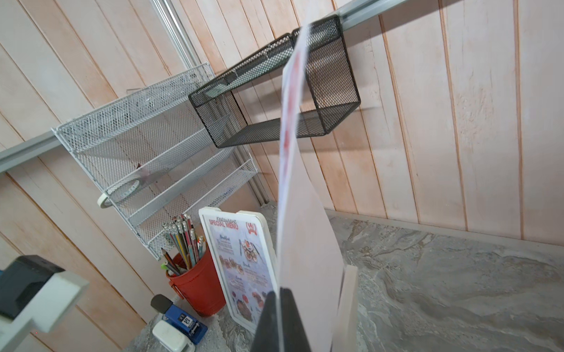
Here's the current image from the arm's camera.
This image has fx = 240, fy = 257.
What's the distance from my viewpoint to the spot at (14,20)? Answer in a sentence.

The camera is separated from the spot at (14,20) by 466 millimeters.

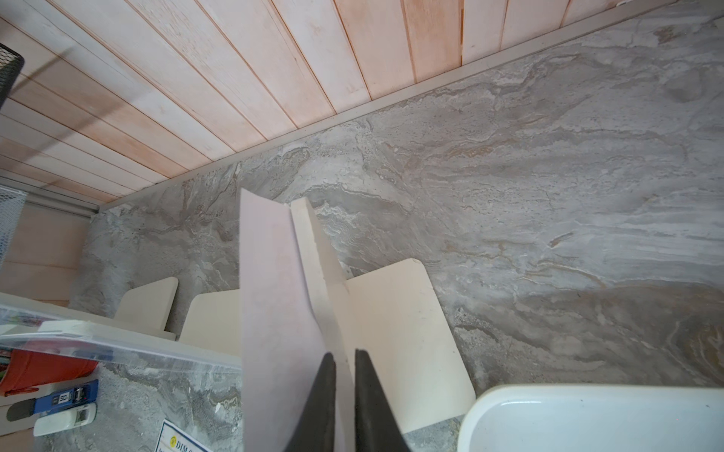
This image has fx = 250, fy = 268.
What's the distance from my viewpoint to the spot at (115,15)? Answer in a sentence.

The camera is separated from the spot at (115,15) by 295 millimeters.

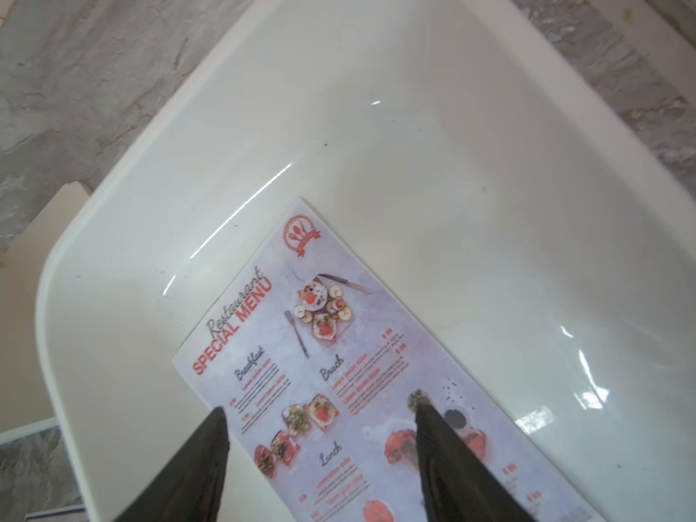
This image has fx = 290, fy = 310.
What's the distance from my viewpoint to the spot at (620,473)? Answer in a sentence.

The camera is separated from the spot at (620,473) by 132 millimeters.

